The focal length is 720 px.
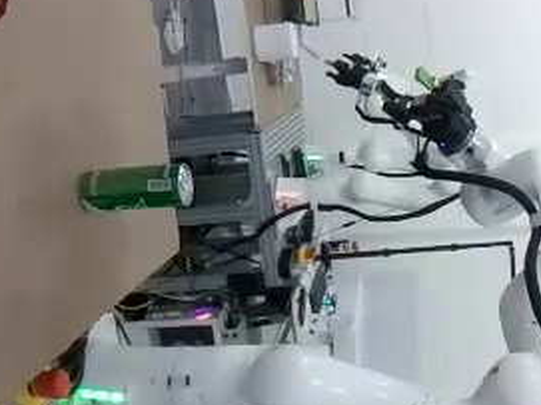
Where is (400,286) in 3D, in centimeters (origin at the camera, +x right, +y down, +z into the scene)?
(54.6, 34.5, 299.3)

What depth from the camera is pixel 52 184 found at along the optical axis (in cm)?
80.9

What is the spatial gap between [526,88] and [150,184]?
3733 millimetres

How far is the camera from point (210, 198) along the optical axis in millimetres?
2984

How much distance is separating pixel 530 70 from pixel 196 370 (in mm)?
3631

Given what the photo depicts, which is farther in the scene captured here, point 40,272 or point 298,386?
point 298,386

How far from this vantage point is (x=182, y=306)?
3.120m

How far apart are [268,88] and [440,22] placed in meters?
1.833

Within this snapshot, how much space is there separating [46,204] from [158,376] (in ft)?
1.221

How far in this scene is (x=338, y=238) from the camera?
3.741 metres

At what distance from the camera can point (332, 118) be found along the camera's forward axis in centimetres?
430.1

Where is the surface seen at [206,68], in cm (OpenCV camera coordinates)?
(-24.5, -52.2, 277.6)

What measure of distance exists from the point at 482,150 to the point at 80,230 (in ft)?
2.397

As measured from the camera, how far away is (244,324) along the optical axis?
124.13 inches

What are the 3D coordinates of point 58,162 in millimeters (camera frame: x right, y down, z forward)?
(-245, -50, 821)

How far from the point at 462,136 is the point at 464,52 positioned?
318.3 centimetres

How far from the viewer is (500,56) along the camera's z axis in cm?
413.5

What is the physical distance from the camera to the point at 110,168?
3.186 feet

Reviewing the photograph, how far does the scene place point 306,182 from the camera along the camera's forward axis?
9.721ft
